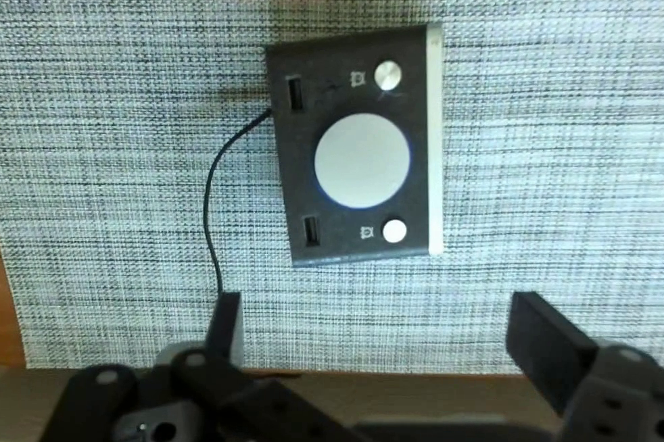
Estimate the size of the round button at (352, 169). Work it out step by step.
Physical span ≈ 3.8 cm
Edges: (327, 195), (396, 126)
Apparent span = √((396 − 327)² + (195 − 126)²) = 98 px
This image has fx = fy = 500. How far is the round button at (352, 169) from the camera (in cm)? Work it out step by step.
Depth = focal length × physical span / apparent span = 500 × 3.8 / 98 = 19.4 cm
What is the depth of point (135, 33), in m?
0.247
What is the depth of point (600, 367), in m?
0.110
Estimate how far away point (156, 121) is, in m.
0.264
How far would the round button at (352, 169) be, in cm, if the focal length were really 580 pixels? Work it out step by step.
Depth = focal length × physical span / apparent span = 580 × 3.8 / 98 = 22.5 cm
